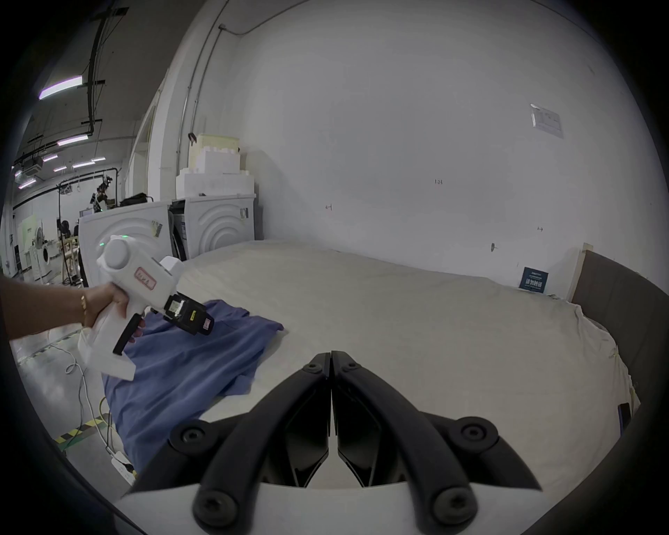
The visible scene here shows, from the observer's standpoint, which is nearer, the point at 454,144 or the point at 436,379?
the point at 436,379

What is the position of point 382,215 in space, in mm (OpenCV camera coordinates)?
(267, -297, 1071)

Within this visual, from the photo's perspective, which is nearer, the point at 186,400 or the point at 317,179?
the point at 186,400

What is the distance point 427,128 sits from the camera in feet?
2.634

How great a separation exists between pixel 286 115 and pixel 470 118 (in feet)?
4.074

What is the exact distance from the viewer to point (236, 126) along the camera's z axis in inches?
57.71

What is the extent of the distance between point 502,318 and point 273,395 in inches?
28.36

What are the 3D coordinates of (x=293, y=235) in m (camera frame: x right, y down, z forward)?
(-0.301, -0.241, 1.420)

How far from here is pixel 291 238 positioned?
1.438m

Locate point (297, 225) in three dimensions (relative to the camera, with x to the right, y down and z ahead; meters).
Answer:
(-0.266, -0.307, 1.380)

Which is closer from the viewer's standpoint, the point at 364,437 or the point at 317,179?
the point at 364,437

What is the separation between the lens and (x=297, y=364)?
13.66 inches

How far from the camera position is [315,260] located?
3.106 feet

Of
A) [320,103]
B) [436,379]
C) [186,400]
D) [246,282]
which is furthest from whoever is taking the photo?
[320,103]

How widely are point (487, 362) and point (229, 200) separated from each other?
1.514 metres

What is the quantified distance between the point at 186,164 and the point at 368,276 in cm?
200.9

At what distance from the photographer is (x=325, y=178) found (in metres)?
1.178

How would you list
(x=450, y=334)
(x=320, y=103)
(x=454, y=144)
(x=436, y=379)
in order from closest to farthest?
1. (x=436, y=379)
2. (x=450, y=334)
3. (x=454, y=144)
4. (x=320, y=103)

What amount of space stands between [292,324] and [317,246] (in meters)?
0.804

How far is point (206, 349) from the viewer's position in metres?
0.317

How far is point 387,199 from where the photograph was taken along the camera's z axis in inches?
40.56

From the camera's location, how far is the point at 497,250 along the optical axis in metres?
0.799

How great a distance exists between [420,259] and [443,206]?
313 mm
